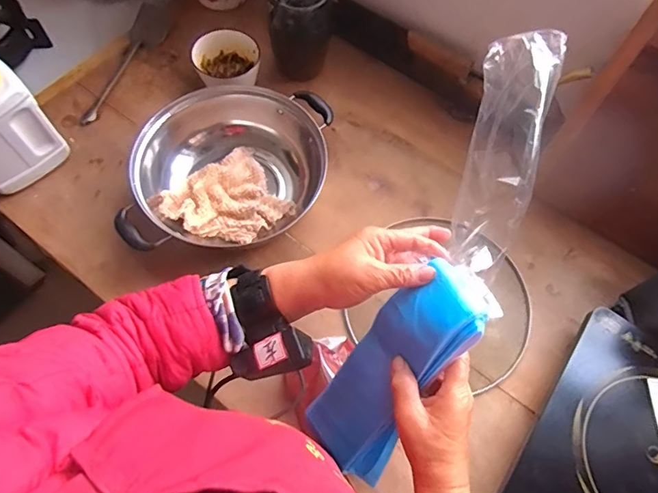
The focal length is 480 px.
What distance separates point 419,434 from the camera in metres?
0.382

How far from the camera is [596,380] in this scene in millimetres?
580

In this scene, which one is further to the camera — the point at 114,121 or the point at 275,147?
the point at 114,121

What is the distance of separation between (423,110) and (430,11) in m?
0.284

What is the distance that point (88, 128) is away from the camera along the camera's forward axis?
778mm

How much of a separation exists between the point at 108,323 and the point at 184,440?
6.61 inches

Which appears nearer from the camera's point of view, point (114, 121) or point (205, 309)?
point (205, 309)

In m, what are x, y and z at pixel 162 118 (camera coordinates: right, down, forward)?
(-0.243, -0.188, 0.697)

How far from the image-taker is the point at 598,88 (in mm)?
617

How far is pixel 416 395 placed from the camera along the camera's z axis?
1.291 ft

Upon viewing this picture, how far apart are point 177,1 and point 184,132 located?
346 millimetres

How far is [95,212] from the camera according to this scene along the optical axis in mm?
703

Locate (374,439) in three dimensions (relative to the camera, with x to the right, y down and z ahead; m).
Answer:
(0.042, 0.181, 0.453)

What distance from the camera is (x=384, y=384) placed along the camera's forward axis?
429 millimetres

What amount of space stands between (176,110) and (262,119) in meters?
0.128

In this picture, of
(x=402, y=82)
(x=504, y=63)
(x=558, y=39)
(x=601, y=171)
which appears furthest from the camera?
(x=402, y=82)

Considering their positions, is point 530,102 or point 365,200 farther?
point 365,200

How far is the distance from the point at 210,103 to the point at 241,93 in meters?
0.050

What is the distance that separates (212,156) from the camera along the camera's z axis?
76.1 cm

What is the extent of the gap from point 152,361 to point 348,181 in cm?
44.2

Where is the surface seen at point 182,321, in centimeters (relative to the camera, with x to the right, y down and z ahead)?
(-12.3, 6.2, 40.2)

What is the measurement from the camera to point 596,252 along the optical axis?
0.725m

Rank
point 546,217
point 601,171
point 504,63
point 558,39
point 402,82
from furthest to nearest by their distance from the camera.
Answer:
point 402,82, point 546,217, point 601,171, point 504,63, point 558,39
